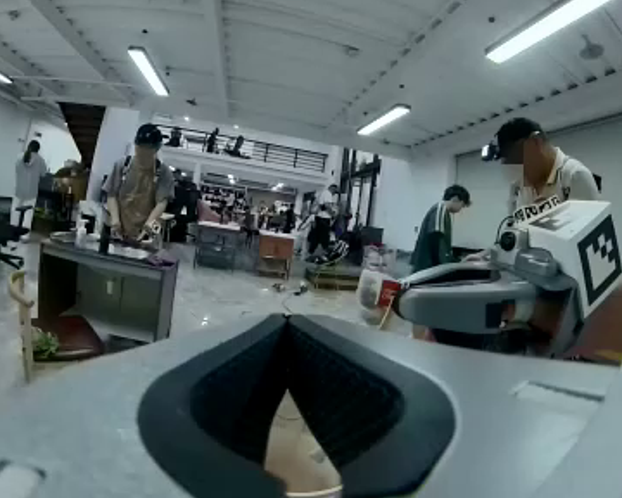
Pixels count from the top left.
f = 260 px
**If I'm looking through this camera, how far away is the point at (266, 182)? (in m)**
5.433 meters

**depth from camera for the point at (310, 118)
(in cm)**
432.0 centimeters

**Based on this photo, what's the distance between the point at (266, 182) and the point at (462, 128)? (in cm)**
398.4 centimeters

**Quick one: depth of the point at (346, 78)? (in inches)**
110.8 inches

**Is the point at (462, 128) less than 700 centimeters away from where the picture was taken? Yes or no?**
yes

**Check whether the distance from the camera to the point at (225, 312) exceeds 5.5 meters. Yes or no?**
no

